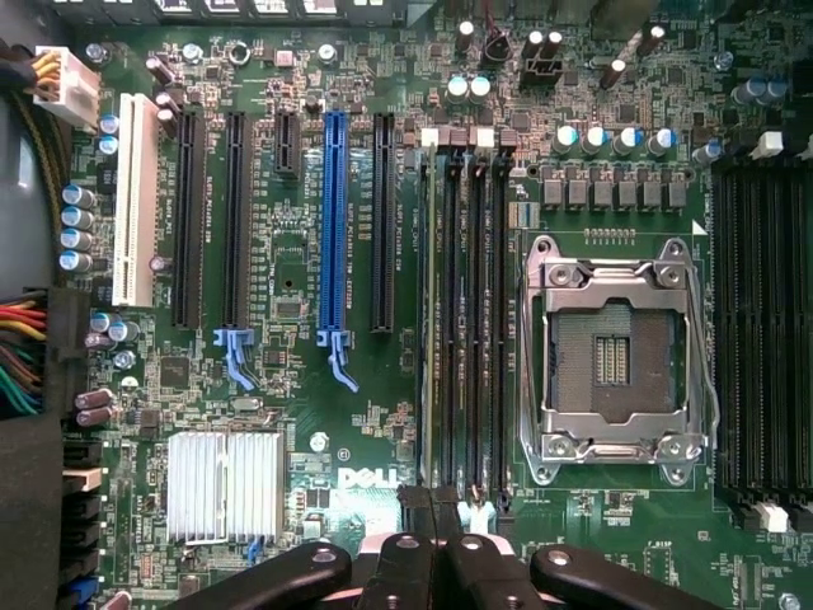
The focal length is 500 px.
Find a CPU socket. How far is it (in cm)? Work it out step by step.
Pixel: (616, 390)
Opposite edges: (617, 462), (619, 259)
Size in the image = sqrt((619 - 617)^2 + (462 - 259)^2) = 203 px
Real size: about 8.4 cm
Depth = focal length * real size / size in the image = 500 * 8.4 / 203 = 20.7 cm
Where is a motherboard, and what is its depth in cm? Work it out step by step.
Pixel: (404, 238)
Opposite edges: (93, 305), (719, 305)
Size in the image = 719 - 93 = 626 px
Real size: about 26.3 cm
Depth = focal length * real size / size in the image = 500 * 26.3 / 626 = 21.0 cm
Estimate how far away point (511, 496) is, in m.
0.21
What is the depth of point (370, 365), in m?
0.21
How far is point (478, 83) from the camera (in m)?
0.20
